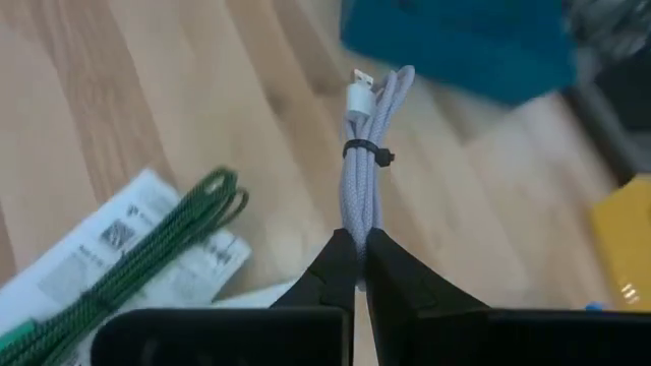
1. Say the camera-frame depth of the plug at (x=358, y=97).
Estimated at 13.6 centimetres.
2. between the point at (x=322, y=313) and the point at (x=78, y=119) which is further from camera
That would be the point at (x=78, y=119).
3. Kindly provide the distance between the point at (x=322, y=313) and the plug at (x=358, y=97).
About 11.3 centimetres.
